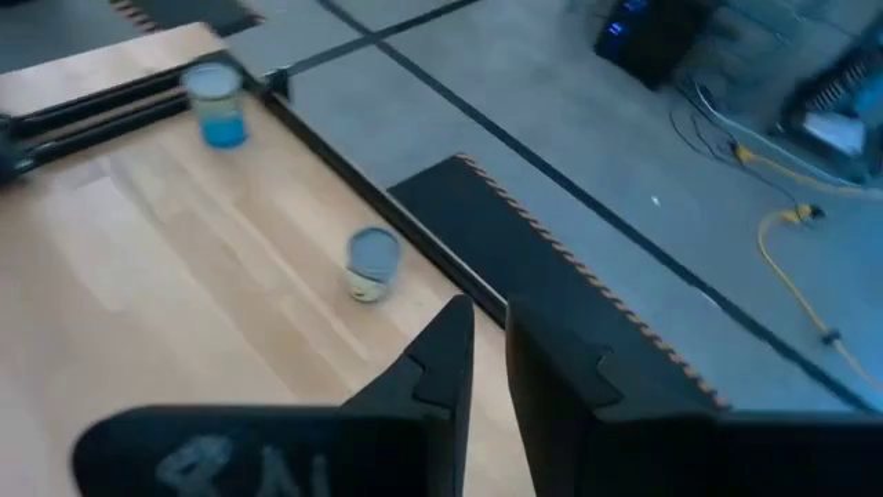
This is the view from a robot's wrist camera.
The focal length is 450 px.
The round grey-topped can at pixel (373,247) is how far from the camera (cm)?
Answer: 52.1 cm
How far left/right must the TCP travel to sit in line with the round grey-topped can at pixel (373,247) (cm)?
Answer: 9.3 cm left
